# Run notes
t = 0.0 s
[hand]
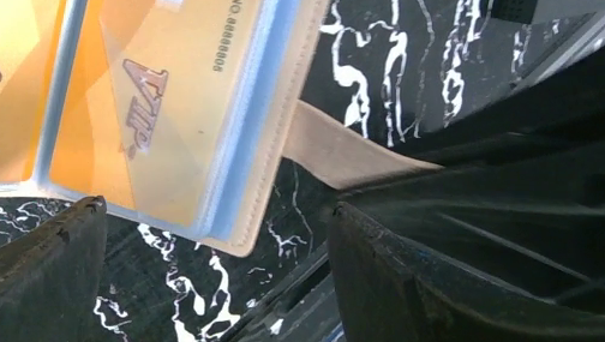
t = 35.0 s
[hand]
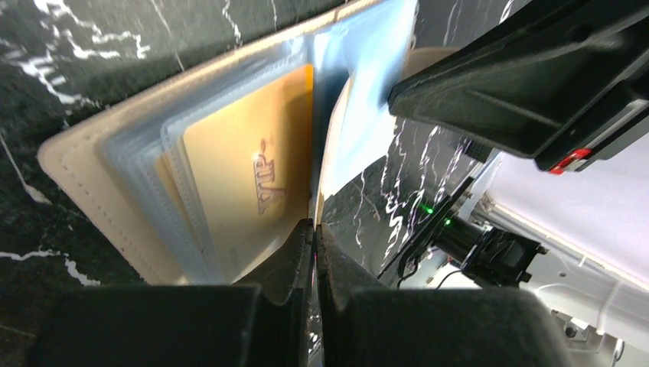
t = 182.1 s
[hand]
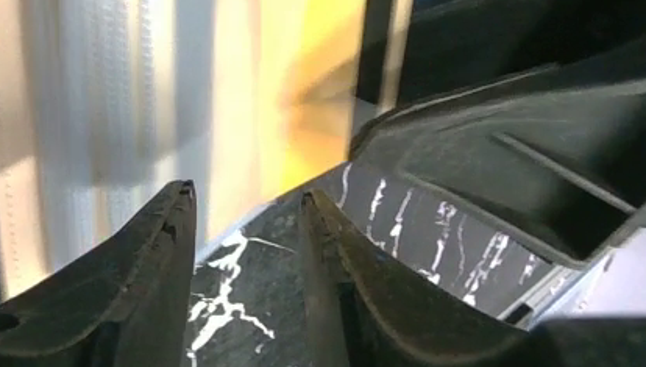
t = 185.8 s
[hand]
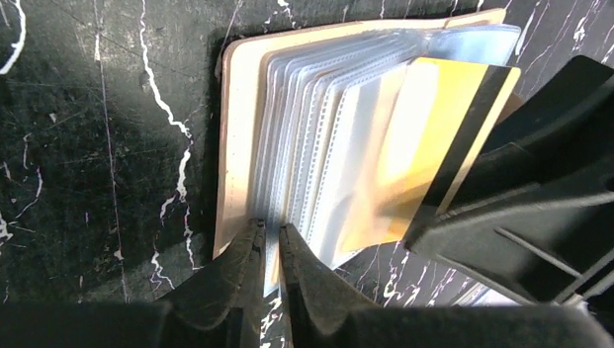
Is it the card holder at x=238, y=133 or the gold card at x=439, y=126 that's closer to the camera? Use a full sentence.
The card holder at x=238, y=133 and the gold card at x=439, y=126 differ in depth, and the closer of them is the card holder.
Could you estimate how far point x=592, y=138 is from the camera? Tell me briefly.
Point x=592, y=138 sits 19.4 cm from the camera.
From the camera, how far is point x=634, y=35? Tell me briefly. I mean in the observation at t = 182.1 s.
From the lens, point x=634, y=35 is about 20.8 cm away.
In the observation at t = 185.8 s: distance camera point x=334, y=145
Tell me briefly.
The camera is separated from point x=334, y=145 by 13.1 cm.
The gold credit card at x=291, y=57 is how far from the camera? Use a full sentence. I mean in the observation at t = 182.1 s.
The gold credit card at x=291, y=57 is at a depth of 17.2 cm.
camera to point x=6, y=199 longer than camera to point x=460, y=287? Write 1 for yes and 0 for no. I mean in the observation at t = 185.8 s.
0
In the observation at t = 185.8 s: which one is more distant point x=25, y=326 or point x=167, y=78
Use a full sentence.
Seen from the camera, of point x=25, y=326 and point x=167, y=78 the further one is point x=167, y=78.
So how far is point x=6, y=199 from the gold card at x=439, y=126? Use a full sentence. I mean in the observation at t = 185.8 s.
The direct distance between point x=6, y=199 and the gold card at x=439, y=126 works out to 13.8 cm.
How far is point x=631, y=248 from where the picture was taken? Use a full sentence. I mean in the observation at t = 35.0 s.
The estimated depth of point x=631, y=248 from the camera is 64.8 cm.
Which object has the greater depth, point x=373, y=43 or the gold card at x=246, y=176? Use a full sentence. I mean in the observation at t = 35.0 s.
When point x=373, y=43 and the gold card at x=246, y=176 are compared by camera distance, the farther is point x=373, y=43.
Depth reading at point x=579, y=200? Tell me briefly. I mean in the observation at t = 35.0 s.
The z-distance from the camera to point x=579, y=200 is 65.7 cm.
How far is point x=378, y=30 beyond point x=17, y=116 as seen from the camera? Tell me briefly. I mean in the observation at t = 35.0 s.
Relative to point x=17, y=116, point x=378, y=30 is further back by 7.3 cm.
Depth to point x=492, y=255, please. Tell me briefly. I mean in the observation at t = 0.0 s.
The camera sees point x=492, y=255 at a depth of 17.9 cm.
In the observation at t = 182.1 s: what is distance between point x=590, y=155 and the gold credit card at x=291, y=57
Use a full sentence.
The vector from point x=590, y=155 to the gold credit card at x=291, y=57 has a length of 8.9 cm.
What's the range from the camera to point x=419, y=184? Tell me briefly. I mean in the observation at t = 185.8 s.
The scene depth at point x=419, y=184 is 17.7 cm.
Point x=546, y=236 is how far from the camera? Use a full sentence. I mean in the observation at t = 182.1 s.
From where the picture was taken, point x=546, y=236 is about 20.5 cm away.
